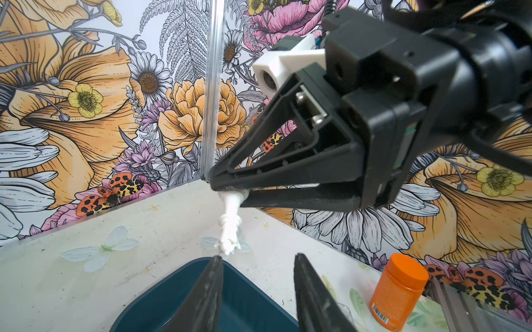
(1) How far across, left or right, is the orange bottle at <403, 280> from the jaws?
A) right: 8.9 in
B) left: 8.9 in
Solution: A) right: 8.9 in
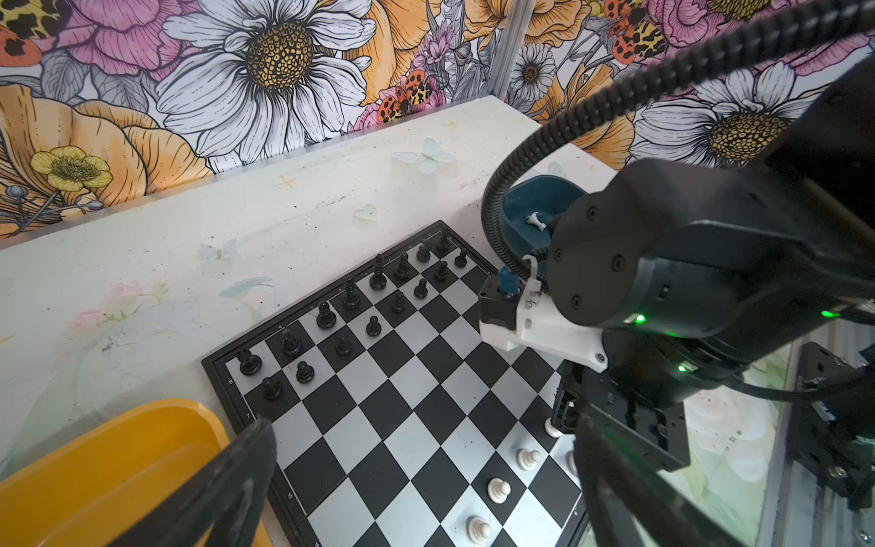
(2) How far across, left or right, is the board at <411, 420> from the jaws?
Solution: Left: 0.4 in
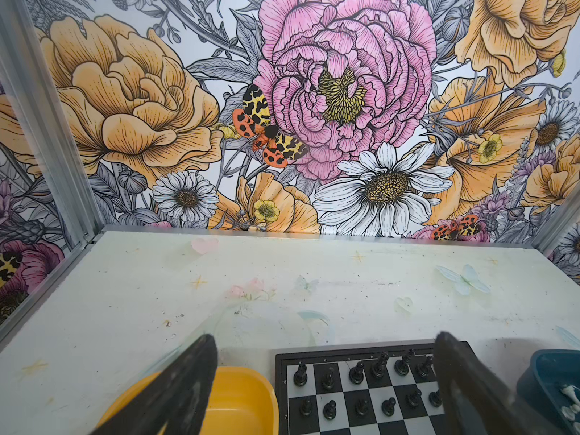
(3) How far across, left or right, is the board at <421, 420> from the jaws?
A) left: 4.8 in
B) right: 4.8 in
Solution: B) right: 4.8 in
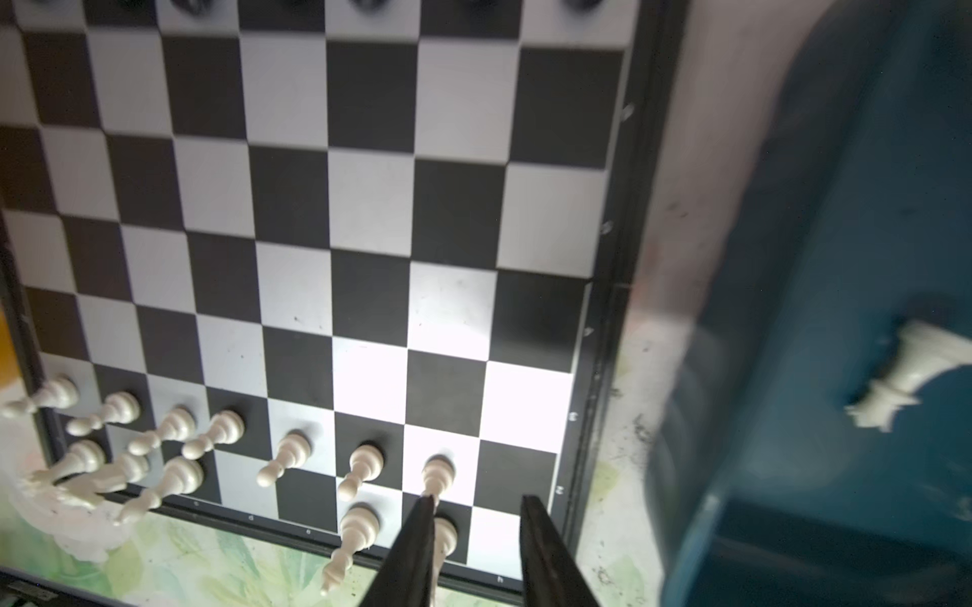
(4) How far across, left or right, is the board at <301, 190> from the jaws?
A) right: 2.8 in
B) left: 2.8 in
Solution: B) left: 2.8 in
